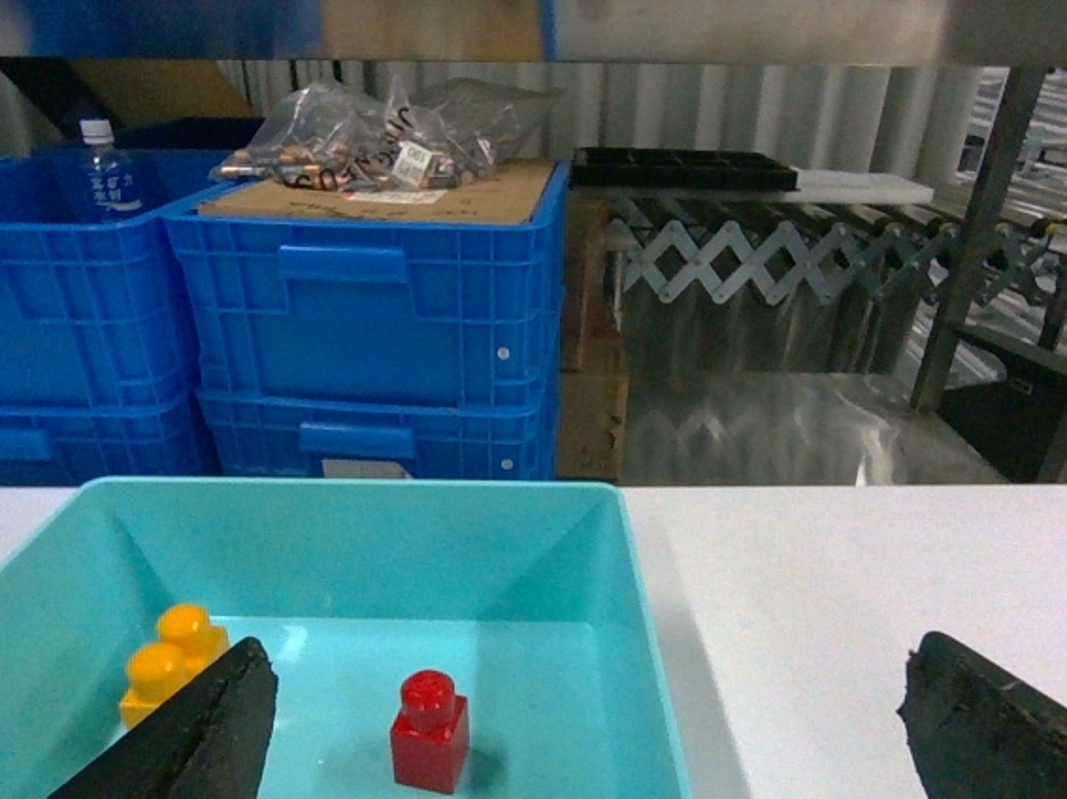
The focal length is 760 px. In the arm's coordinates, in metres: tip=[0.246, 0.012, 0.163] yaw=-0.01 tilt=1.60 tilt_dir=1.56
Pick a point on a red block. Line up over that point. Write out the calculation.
Red block: at (430, 732)
Spot straight below the gripper: below the image
Offset right in the image ≈ -0.046 m
Offset up in the image ≈ 0.175 m
Image right, in the arm's axes = (cos(yaw), sin(yaw)) = (cos(-0.01), sin(-0.01)) = (1.000, -0.010)
Image up, in the arm's axes = (-sin(yaw), cos(yaw)) = (0.010, 1.000)
Move = offset right × image right + offset up × image up = -0.046 × (1.000, -0.010) + 0.175 × (0.010, 1.000) = (-0.044, 0.175) m
Goal = tip + move = (0.246, 0.012) + (-0.044, 0.175) = (0.202, 0.187) m
Distance to move = √((-0.044)² + 0.175²) = 0.180 m
Lined up before moving (within 0.02 m)? 0.180 ≥ 0.02, so no
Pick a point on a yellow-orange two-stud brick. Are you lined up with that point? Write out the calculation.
Yellow-orange two-stud brick: at (176, 652)
Spot straight below the gripper: below the image
Offset right in the image ≈ -0.174 m
Offset up in the image ≈ 0.205 m
Image right, in the arm's axes = (cos(yaw), sin(yaw)) = (cos(-0.01), sin(-0.01)) = (1.000, -0.010)
Image up, in the arm's axes = (-sin(yaw), cos(yaw)) = (0.010, 1.000)
Move = offset right × image right + offset up × image up = -0.174 × (1.000, -0.010) + 0.205 × (0.010, 1.000) = (-0.172, 0.207) m
Goal = tip + move = (0.246, 0.012) + (-0.172, 0.207) = (0.074, 0.219) m
Distance to move = √((-0.172)² + 0.207²) = 0.269 m
Lined up (within 0.02 m)? 0.269 ≥ 0.02, so no
